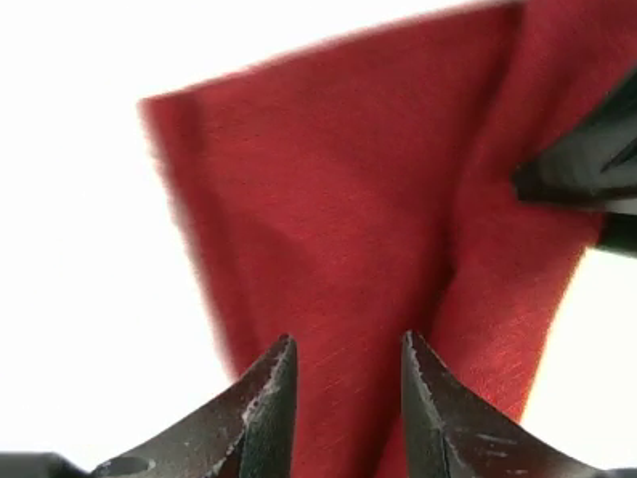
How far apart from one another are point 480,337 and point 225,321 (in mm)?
79

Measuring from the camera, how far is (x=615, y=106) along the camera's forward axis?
18.8 centimetres

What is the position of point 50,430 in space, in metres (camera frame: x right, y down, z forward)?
(-0.064, 0.046, 0.151)

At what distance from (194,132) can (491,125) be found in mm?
102

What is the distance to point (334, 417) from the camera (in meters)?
0.187

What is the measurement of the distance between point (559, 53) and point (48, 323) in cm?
18.3

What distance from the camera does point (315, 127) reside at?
189 mm

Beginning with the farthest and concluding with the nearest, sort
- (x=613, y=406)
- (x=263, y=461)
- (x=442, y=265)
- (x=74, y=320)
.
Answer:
1. (x=613, y=406)
2. (x=442, y=265)
3. (x=74, y=320)
4. (x=263, y=461)

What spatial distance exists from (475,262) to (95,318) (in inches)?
4.56

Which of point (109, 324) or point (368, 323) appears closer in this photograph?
point (109, 324)

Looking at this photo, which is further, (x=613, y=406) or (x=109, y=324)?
(x=613, y=406)

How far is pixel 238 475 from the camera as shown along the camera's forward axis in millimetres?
77

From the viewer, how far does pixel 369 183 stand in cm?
19.7

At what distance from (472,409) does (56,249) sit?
106 mm

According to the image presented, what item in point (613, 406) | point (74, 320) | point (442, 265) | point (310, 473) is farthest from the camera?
point (613, 406)

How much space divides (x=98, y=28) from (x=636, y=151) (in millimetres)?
146

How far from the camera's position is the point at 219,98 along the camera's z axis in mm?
174

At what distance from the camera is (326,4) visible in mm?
192

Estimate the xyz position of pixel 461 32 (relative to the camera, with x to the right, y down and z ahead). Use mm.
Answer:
(49, -71, 217)

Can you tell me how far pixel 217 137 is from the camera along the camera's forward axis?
0.572 ft

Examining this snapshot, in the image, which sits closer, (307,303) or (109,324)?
(109,324)

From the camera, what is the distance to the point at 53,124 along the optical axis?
154 mm

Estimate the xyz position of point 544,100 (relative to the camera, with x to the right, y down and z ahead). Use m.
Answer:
(0.079, -0.048, 0.217)
